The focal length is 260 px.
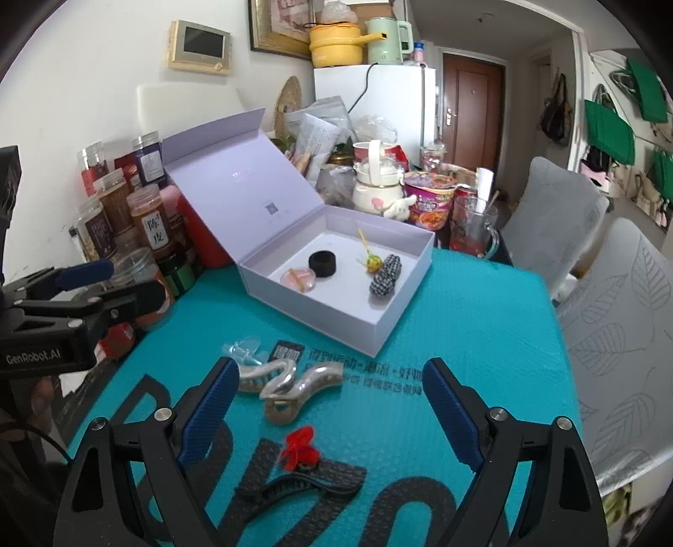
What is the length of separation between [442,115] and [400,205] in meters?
3.606

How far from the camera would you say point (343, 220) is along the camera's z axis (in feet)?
1.595

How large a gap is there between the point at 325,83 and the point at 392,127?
1.443 ft

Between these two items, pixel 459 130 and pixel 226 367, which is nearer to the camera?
pixel 226 367

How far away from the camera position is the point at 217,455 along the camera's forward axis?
206 millimetres

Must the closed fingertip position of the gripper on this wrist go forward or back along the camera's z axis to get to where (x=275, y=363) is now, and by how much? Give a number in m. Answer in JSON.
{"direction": "forward", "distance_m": 0.128}

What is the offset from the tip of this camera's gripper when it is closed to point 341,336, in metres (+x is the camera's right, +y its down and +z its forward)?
(0.012, 0.024, 0.183)

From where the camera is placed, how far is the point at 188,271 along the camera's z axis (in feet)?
1.356

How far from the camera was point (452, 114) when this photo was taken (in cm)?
275.2

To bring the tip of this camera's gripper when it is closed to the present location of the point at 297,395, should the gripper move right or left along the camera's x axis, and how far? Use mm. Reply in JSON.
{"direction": "left", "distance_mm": 32}

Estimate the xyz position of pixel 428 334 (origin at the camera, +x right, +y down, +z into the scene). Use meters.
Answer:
(0.126, 0.062, 0.316)

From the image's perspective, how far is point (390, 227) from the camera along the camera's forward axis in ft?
1.429

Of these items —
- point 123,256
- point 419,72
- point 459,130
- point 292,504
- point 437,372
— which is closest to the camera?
point 437,372

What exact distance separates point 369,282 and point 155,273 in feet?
1.087

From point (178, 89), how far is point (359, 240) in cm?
59.0

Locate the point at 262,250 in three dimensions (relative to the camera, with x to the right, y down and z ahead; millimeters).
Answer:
(-106, -57, 393)

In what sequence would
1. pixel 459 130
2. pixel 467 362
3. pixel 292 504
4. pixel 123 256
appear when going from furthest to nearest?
pixel 459 130, pixel 123 256, pixel 467 362, pixel 292 504

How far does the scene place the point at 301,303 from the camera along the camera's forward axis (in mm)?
319

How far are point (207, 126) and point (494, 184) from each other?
12.725 ft

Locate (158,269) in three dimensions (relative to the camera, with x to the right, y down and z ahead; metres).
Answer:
(-0.268, -0.027, 0.339)

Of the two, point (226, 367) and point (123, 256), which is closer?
point (226, 367)

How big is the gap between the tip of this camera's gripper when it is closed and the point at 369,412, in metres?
0.153

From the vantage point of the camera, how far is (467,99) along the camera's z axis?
2521 mm

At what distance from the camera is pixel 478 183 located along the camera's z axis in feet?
1.849

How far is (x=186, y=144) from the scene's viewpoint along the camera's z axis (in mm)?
334

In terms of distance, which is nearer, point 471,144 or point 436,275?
point 436,275

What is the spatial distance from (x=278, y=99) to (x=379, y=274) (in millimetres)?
575
